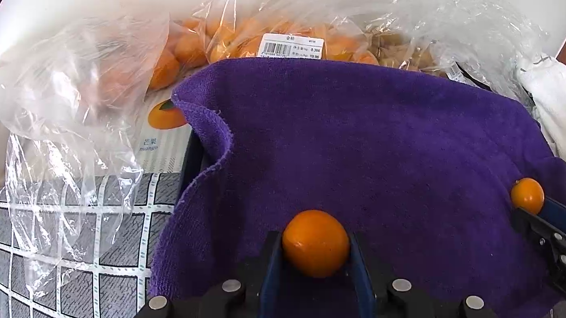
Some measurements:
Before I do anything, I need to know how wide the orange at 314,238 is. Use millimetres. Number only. 31
